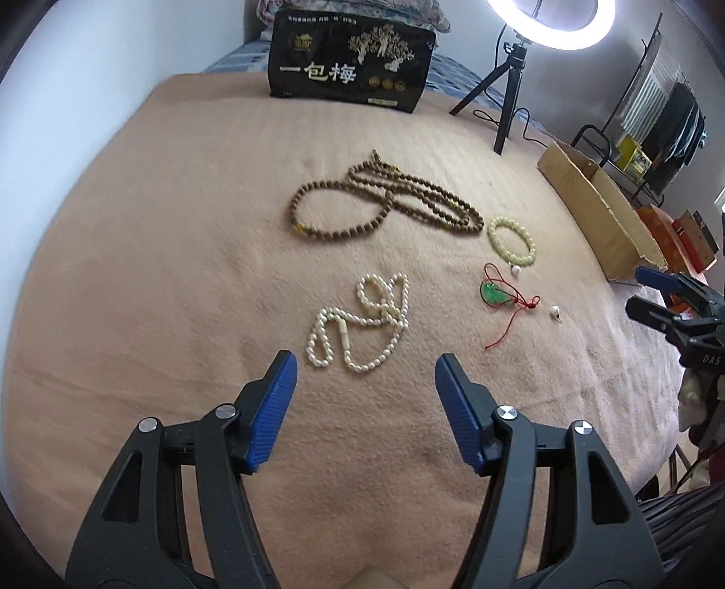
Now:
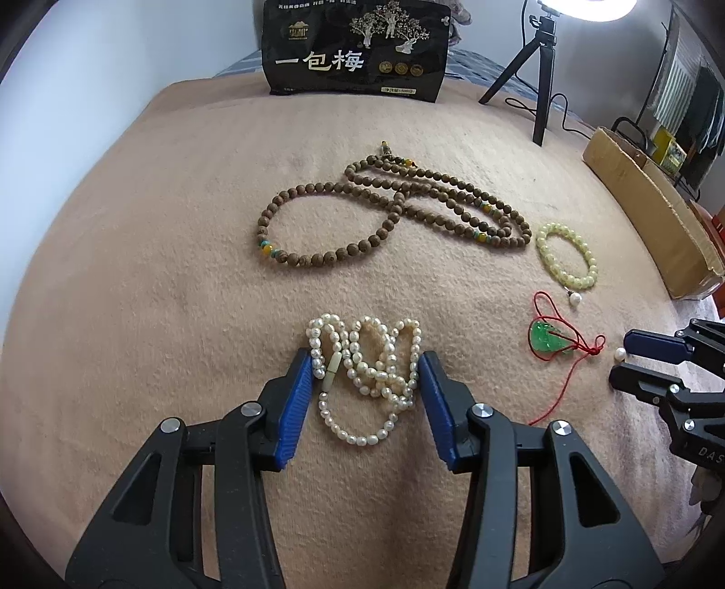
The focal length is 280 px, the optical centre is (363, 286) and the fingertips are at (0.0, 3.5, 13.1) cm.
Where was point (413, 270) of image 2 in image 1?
[401, 244]
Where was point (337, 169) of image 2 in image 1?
[341, 170]
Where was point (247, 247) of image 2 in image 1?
[281, 224]
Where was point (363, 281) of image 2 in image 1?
[368, 250]
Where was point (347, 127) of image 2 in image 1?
[344, 135]
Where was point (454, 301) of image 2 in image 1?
[429, 265]
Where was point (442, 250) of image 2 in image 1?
[419, 232]
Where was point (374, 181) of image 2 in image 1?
[370, 181]
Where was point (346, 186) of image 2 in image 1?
[350, 184]
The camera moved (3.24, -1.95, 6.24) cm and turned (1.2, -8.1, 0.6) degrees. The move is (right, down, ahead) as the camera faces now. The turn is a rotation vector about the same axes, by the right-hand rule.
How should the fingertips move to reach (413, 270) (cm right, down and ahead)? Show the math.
Same point in image 1: (401, 244)
Lens distortion: small
Corrected for the turn = (401, 244) rotated by (-1.2, 8.1, -0.6) degrees = (442, 248)
Parallax in x = 442 - 413 = 29 px
Pixels from centre = 442 - 363 = 79 px
Depth = (focal length × move right - pixels from centre × move ahead) / parallax = (280 × 3.24 - 79 × 6.24) / 29 = (907.2 - 492.96) / 29 = 414.24 / 29 = 14.3 cm
Right of the camera = (x - centre x) × depth / focal length = (413 - 363) × 14.3 / 280 = 2.6 cm
Down from the camera = (y - centre y) × depth / focal length = (270 - 286) × 14.3 / 280 = -0.8 cm
Offset = (right, down, depth) - fingertips = (2.6, -0.8, 14.3) - (0.0, 3.5, 13.1) = (2.6, -4.3, 1.2) cm
If I closed now, would that point be between the fingertips? no
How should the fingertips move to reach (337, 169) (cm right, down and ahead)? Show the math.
Same point in image 1: (341, 170)
Lens distortion: small
Corrected for the turn = (341, 170) rotated by (-1.2, 8.1, -0.6) degrees = (379, 177)
Parallax in x = 379 - 337 = 42 px
Pixels from centre = 379 - 363 = 16 px
Depth = (focal length × move right - pixels from centre × move ahead) / parallax = (280 × 3.24 - 16 × 6.24) / 42 = (907.2 - 99.84) / 42 = 807.36 / 42 = 19.2 cm
Right of the camera ≈ -1.9 cm
Down from the camera ≈ -8.5 cm
Offset = (right, down, depth) - fingertips = (-1.9, -8.5, 19.2) - (0.0, 3.5, 13.1) = (-1.9, -12.0, 6.1) cm
If I closed now, would that point be between the fingertips? no
